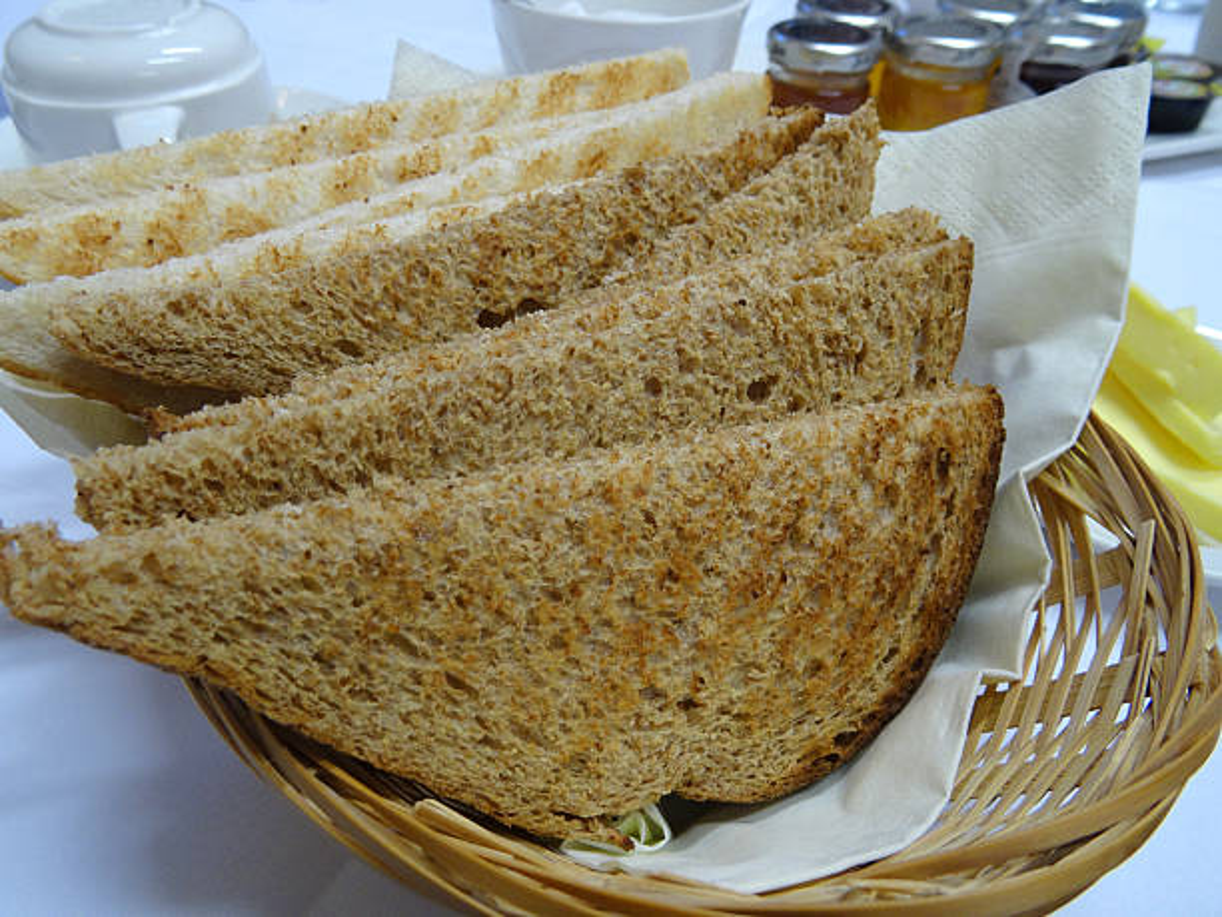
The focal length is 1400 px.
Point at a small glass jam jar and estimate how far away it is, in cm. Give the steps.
Pixel: (937, 70)
Edge pixels: (879, 116), (999, 26)
Size in the image = √((999 − 879)² + (116 − 26)²) = 150 px
Real size ≈ 4.5 cm
Distance = focal length × real size ÷ size in the image = 1400 × 4.5 ÷ 150 = 42.0 cm
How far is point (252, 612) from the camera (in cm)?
23.5
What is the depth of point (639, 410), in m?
0.267
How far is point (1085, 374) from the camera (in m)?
0.292
